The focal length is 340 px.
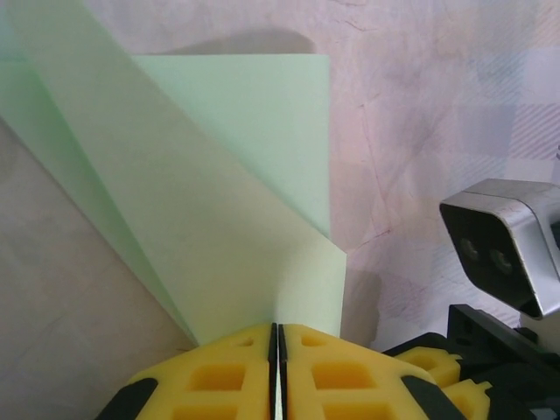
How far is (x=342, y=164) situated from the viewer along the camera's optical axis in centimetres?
11.6

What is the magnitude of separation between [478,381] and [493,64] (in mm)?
188

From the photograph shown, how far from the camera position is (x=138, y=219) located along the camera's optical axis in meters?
0.066

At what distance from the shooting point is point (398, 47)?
5.01 inches

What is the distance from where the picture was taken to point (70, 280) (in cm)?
6.2

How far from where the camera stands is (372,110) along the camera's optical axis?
122 mm

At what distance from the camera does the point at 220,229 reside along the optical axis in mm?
78

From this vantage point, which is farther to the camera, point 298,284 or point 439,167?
point 439,167

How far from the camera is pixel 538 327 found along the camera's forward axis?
0.138 m

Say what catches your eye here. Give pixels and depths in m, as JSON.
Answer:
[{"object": "folded paper", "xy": [219, 219], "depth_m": 0.077}]

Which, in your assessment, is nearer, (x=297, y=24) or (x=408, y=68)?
(x=297, y=24)

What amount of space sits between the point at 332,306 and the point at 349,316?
23 mm

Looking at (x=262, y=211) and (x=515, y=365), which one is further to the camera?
(x=515, y=365)

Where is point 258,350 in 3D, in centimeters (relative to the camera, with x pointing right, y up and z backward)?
(-0.4, -3.0, -7.3)

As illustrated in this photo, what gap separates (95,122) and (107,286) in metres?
0.031

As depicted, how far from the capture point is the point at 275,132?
0.282 ft

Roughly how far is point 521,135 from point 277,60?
30.8 cm

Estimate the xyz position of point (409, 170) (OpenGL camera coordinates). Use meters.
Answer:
(0.060, 0.018, -0.152)
